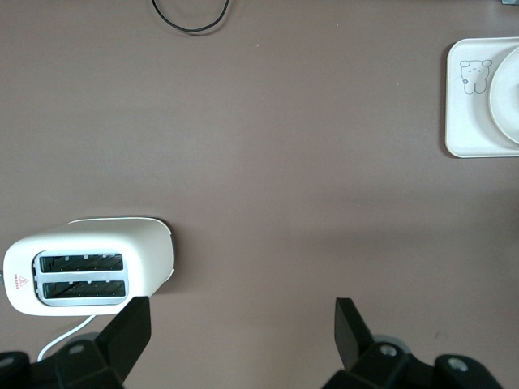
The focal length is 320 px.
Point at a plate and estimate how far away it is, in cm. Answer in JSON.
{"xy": [503, 96], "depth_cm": 59.8}
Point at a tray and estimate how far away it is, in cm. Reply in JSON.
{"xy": [473, 137], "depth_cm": 60.6}
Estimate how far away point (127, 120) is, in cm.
61.4
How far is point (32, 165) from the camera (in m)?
0.62
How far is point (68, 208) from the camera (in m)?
0.63
